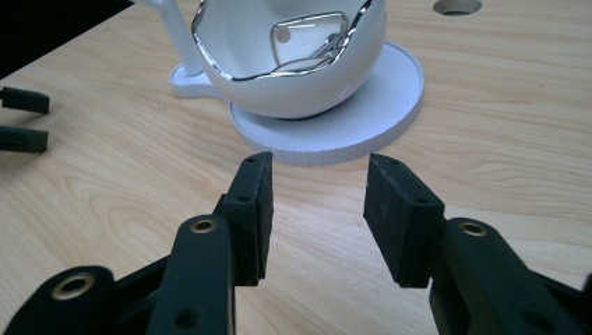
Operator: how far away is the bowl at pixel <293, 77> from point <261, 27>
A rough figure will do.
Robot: Around 12 cm.
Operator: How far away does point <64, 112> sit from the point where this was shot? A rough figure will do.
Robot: Around 35 cm.
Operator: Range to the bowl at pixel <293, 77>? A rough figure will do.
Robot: Around 18 cm.
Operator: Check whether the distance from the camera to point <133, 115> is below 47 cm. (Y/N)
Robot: Y.
